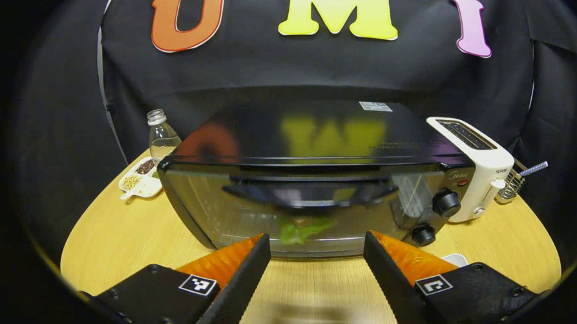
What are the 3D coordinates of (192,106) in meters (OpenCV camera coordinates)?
(-0.298, -0.183, 0.561)

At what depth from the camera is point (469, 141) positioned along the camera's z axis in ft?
0.784

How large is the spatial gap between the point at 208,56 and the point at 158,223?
0.493 meters

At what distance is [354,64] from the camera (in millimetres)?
466

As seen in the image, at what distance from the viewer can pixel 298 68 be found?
0.489 meters

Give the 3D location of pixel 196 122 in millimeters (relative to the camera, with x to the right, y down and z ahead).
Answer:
(-289, -133, 586)

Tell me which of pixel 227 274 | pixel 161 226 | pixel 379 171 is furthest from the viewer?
pixel 161 226

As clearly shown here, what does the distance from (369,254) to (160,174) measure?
197mm

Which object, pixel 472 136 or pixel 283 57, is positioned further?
pixel 283 57

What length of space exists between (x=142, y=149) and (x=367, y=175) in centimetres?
81.6

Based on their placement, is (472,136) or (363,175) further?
(472,136)

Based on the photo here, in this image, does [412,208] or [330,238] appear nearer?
[412,208]

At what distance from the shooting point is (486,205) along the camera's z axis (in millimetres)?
220

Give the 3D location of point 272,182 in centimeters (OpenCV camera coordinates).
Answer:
(-1.3, 1.8, 16.4)

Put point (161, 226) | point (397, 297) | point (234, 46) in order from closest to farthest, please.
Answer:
1. point (397, 297)
2. point (161, 226)
3. point (234, 46)

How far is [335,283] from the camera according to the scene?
0.728ft

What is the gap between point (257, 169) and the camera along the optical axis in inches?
6.30

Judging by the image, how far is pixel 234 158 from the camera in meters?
0.169

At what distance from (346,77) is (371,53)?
0.351 ft

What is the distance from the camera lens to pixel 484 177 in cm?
19.4

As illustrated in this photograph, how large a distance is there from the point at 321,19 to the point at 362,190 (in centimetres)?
52.4

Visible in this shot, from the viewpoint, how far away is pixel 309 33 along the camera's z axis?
439 millimetres

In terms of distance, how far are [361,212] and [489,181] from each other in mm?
224
